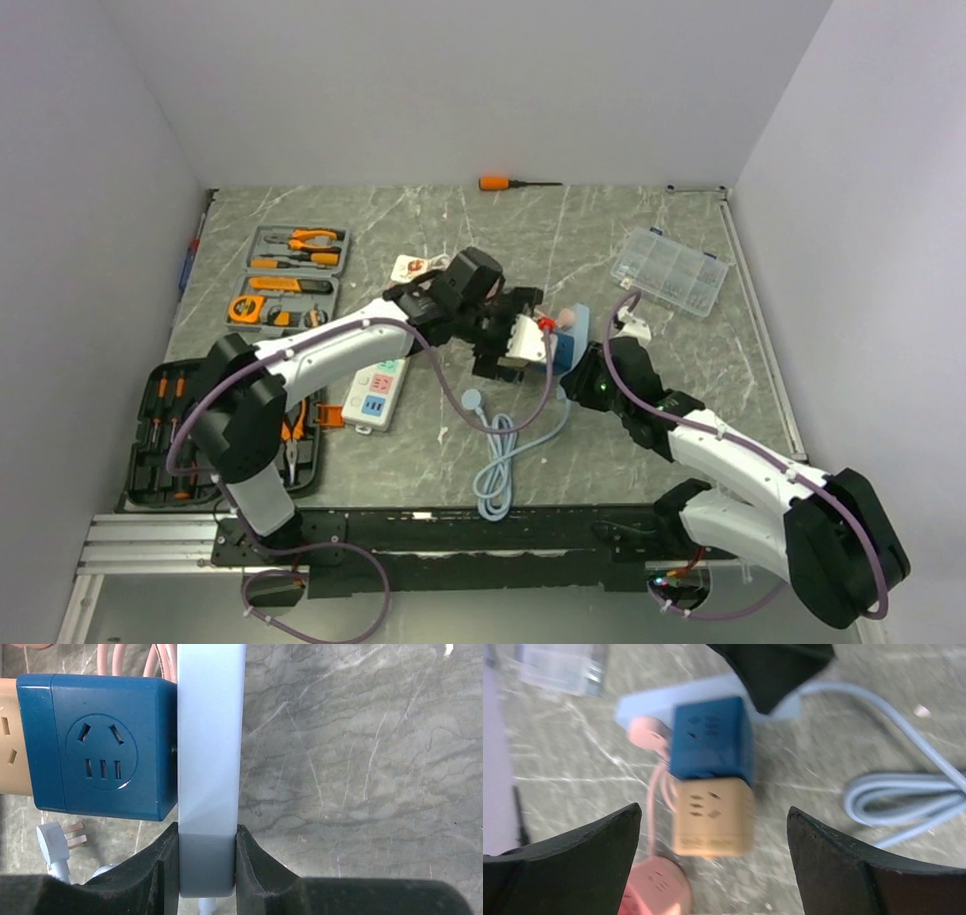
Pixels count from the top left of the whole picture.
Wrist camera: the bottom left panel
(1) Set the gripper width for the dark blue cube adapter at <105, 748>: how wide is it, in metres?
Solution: 0.06 metres
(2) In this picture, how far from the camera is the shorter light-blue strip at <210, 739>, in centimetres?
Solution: 11 centimetres
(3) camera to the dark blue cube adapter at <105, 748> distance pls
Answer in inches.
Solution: 4 inches
